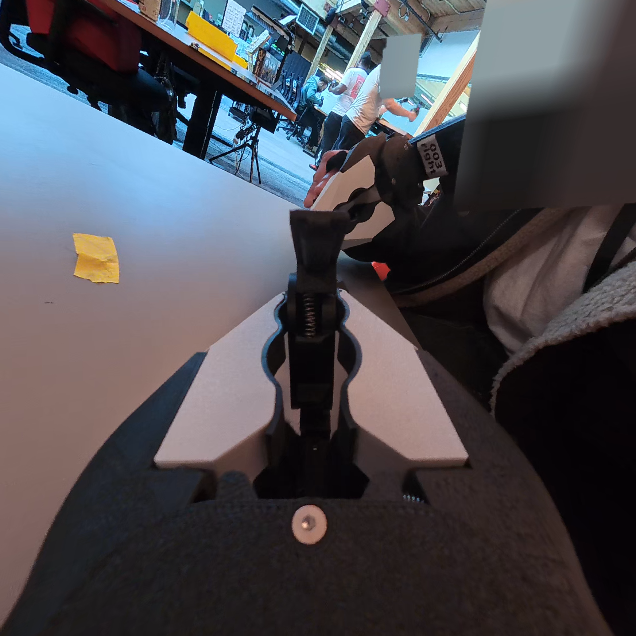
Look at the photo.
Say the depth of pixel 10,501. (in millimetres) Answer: 109 mm.
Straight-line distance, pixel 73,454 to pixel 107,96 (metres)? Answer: 1.928 m.
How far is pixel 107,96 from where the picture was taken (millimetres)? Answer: 1410 mm.
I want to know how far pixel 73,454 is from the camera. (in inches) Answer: 5.1 in.
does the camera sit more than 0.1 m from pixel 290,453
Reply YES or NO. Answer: YES.
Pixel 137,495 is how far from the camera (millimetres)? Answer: 56 mm.
